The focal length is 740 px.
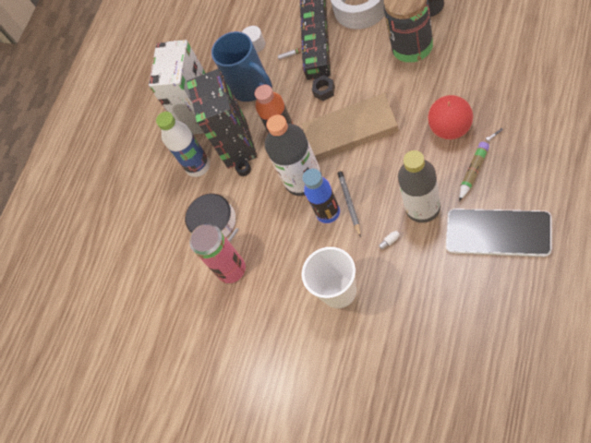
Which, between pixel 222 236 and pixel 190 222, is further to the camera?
pixel 190 222

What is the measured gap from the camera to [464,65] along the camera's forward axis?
132.0 centimetres

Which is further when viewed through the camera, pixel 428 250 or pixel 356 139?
pixel 356 139

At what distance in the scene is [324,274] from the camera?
1185mm

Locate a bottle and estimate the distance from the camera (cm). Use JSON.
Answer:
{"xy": [289, 153], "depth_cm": 116.8}

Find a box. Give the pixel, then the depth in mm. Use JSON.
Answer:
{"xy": [350, 126], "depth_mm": 1297}

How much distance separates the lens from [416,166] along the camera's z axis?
1.075 m

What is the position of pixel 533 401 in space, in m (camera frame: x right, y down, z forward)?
(0.339, 0.258, 1.049)

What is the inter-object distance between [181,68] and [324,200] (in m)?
0.344

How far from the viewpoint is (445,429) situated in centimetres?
106.1

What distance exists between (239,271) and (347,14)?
1.753ft

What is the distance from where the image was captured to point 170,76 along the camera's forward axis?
1261 mm

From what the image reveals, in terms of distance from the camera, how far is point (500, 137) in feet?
4.072

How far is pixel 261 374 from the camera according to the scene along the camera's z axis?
45.80 inches

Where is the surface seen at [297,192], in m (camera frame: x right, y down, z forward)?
(0.004, -0.050, 1.272)

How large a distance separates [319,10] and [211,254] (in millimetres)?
559

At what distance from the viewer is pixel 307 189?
1.164 metres

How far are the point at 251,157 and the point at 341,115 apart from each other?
178mm

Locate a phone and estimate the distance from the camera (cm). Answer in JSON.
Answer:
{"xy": [499, 233], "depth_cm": 116.1}

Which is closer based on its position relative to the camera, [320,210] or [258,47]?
[320,210]
